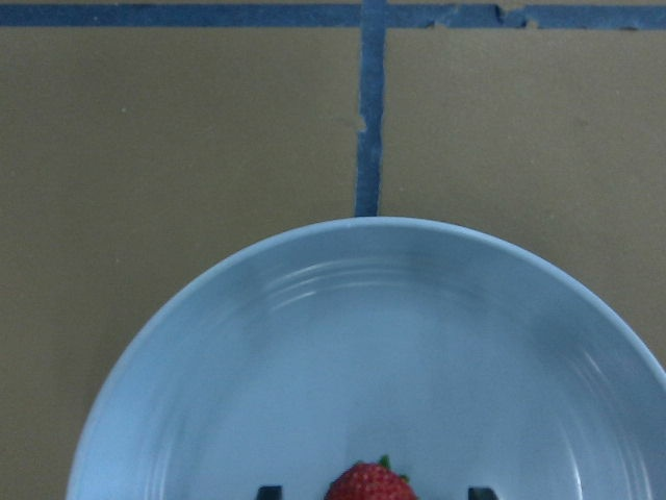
viewer distance to the spot at pixel (612, 52):
181 millimetres
viewer distance to the spot at pixel (342, 189):
182 millimetres
sensor-to-spot at pixel (22, 79) distance:
195 millimetres
the spot at pixel (394, 341) depth (from camera):
172 millimetres
the spot at pixel (222, 163) z distance from camera:
186 millimetres
the spot at pixel (534, 229) camera depth:
177 millimetres
